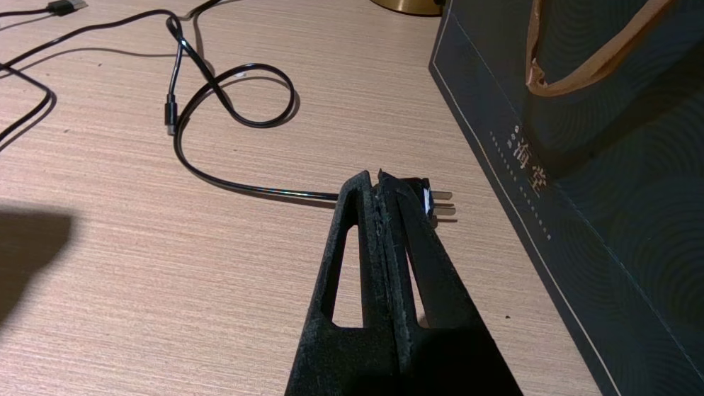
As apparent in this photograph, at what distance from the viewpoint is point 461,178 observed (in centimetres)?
32.5

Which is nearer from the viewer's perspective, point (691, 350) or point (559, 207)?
point (691, 350)

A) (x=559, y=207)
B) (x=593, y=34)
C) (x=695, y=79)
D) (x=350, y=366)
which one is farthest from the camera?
(x=559, y=207)

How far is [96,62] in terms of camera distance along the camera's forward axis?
368 mm

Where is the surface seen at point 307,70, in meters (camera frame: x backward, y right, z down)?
(-0.387, -0.038, -0.108)

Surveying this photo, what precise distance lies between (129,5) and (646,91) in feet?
1.42

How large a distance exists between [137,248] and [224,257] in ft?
0.17

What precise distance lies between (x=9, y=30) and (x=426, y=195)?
1.273ft

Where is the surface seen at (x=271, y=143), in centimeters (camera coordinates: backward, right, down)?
(-32.8, -5.8, -3.9)

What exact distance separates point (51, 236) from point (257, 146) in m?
0.14

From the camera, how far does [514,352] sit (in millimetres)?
244

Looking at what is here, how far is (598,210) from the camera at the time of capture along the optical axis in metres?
0.23

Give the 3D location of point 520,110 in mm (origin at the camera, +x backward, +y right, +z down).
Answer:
(-281, 102, -53)

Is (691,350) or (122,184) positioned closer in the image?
(691,350)

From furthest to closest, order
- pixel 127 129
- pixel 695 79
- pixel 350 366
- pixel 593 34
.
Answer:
pixel 127 129
pixel 593 34
pixel 695 79
pixel 350 366

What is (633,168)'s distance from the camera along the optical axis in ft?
0.66

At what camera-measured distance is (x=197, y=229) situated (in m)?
0.27

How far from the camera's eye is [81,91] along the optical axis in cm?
34.3

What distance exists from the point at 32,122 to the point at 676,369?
0.40 metres

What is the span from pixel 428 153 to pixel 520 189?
7.4cm

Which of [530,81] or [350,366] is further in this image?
[530,81]

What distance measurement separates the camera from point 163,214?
0.912 feet

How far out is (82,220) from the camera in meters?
0.27
